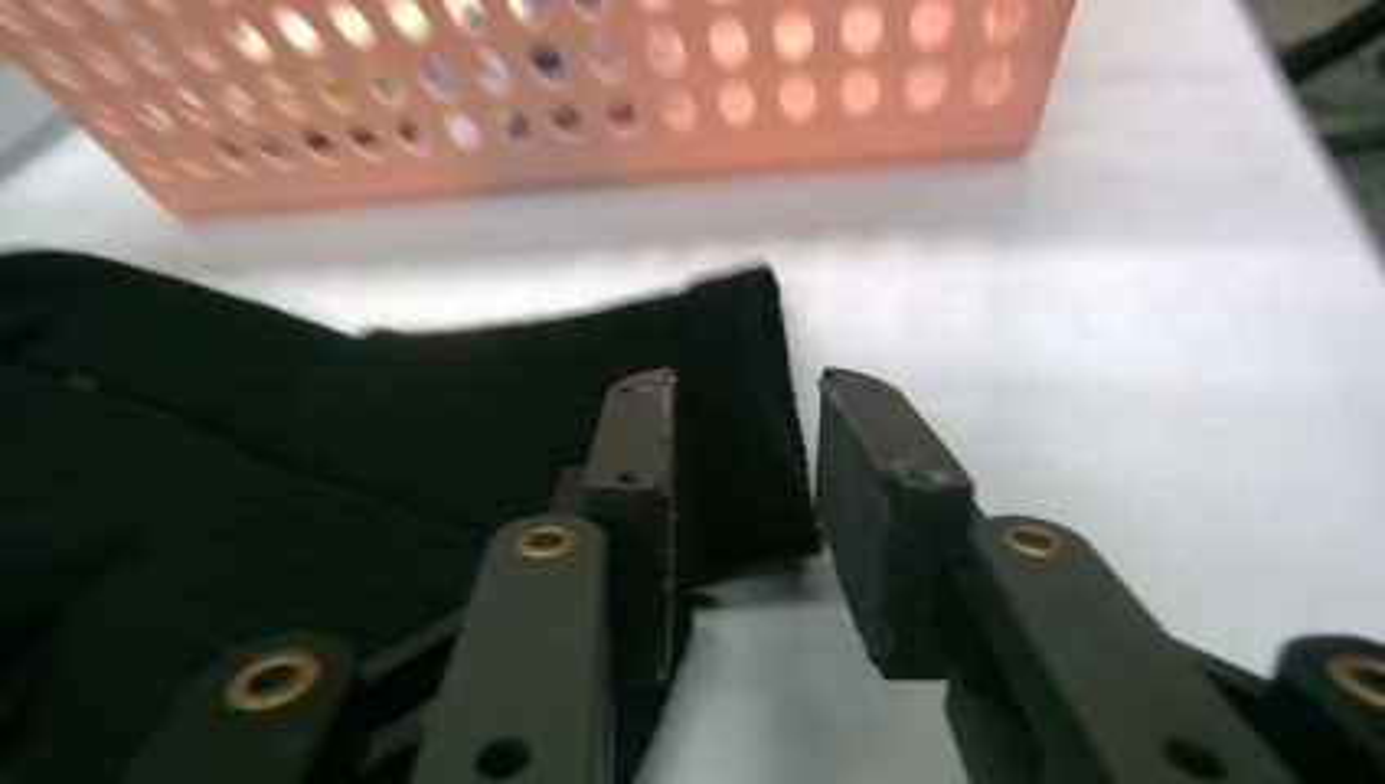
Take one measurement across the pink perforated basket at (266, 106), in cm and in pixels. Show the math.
Real span ≈ 26.2 cm
Opposite edges: (66, 107), (1040, 107)
Span in pixels = 1040 − 66 = 974 px
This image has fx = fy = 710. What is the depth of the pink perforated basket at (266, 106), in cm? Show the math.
Depth = focal length × real span / span in pixels = 710 × 26.2 / 974 = 19.1 cm
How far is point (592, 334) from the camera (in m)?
0.157
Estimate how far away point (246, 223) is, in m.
0.224
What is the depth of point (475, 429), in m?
0.145
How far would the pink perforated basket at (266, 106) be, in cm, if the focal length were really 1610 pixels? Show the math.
Depth = focal length × real span / span in pixels = 1610 × 26.2 / 974 = 43.3 cm
